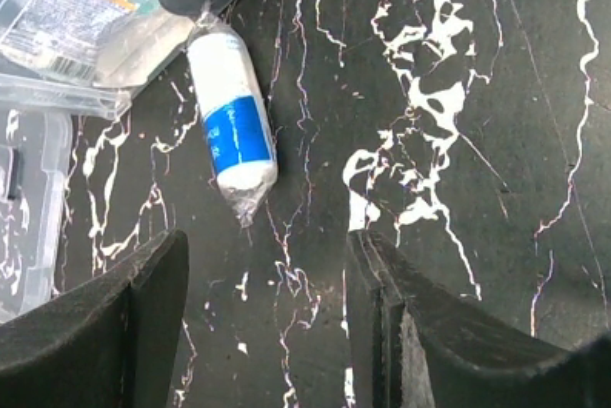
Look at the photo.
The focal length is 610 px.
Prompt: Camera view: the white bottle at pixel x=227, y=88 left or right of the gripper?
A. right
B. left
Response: B.

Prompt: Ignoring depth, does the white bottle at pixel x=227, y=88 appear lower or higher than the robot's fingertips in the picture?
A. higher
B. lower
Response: A.

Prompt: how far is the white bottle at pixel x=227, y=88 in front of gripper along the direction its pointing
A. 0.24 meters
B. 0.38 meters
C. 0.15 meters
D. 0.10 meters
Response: C.

